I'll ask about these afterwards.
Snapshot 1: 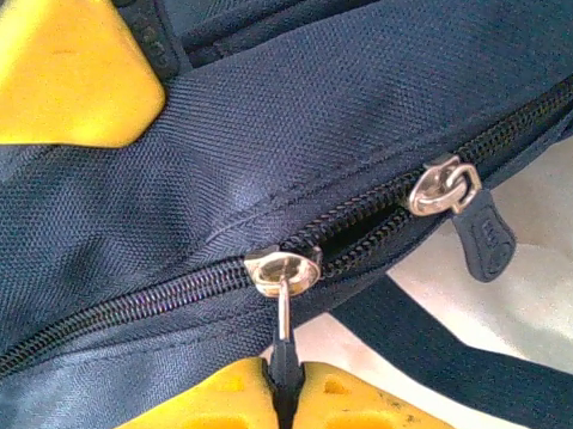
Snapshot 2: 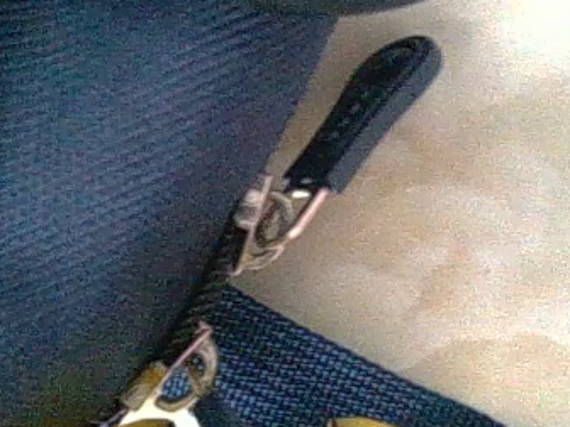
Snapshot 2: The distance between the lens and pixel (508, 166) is 99 mm.
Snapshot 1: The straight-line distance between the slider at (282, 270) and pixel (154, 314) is 31 mm.
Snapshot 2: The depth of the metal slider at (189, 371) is 95 mm.
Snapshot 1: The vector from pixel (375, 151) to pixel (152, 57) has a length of 47 mm.
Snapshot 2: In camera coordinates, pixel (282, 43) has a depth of 68 mm.
